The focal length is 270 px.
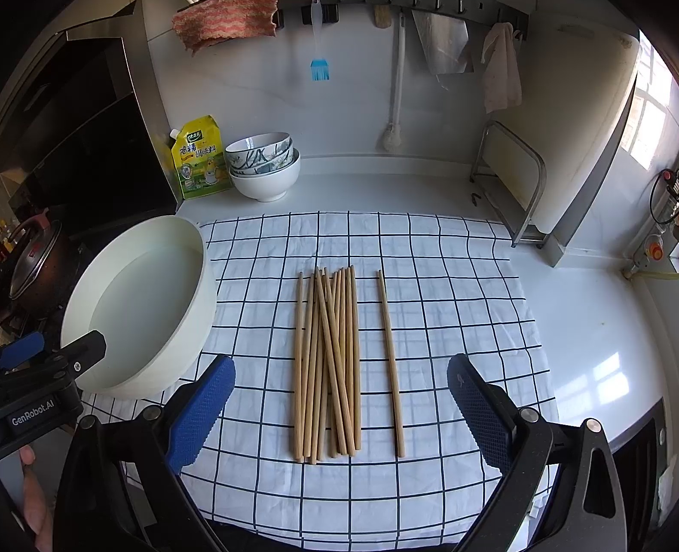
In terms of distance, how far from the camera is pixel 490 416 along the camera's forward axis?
0.066 meters

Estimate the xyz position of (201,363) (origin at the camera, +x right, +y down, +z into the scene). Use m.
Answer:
(-0.170, 0.105, 0.280)

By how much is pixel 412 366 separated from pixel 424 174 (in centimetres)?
42.1

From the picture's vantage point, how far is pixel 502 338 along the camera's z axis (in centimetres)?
28.6

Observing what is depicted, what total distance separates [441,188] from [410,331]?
0.337 m

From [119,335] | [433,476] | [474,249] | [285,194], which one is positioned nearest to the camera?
[433,476]

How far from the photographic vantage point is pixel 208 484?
0.187m

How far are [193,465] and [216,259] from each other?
299 millimetres

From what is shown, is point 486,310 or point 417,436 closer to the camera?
point 417,436

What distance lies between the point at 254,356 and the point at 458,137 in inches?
21.46

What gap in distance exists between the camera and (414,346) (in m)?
0.291

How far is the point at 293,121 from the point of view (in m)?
0.451

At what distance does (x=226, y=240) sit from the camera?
0.407m

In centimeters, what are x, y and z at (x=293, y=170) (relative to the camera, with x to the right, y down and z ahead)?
(-8.0, -18.2, 42.9)

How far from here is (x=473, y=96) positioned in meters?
0.381

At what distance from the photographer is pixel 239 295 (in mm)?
342

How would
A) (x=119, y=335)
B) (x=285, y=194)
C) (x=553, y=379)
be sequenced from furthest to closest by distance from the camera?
(x=285, y=194) > (x=119, y=335) > (x=553, y=379)

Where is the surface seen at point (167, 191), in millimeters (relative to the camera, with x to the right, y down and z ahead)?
(-369, -188, 461)

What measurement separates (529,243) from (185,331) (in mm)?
530

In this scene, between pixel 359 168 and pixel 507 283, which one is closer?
pixel 507 283

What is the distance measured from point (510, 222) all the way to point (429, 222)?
0.556 ft

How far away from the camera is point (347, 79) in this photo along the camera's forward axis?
386mm
